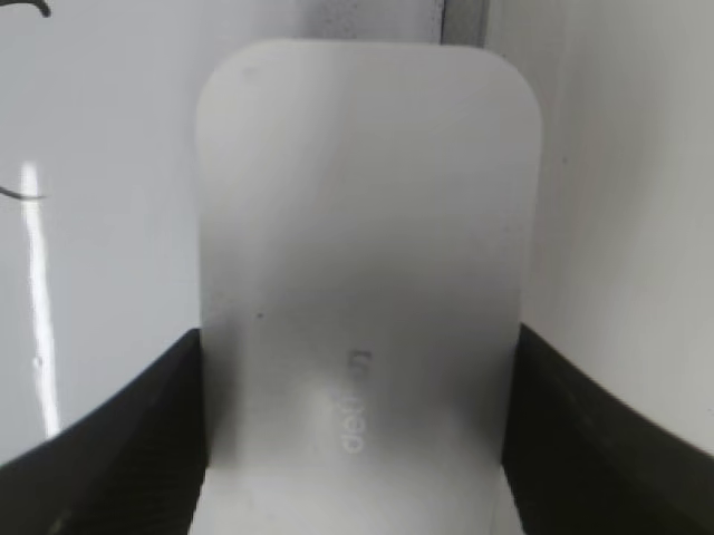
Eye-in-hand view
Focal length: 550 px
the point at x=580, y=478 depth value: 0.079 m
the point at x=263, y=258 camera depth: 0.109 m
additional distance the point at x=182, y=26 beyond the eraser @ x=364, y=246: 0.068 m
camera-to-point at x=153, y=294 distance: 0.195 m
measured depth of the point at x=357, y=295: 0.110 m
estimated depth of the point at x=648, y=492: 0.063 m
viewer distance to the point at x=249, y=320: 0.111 m
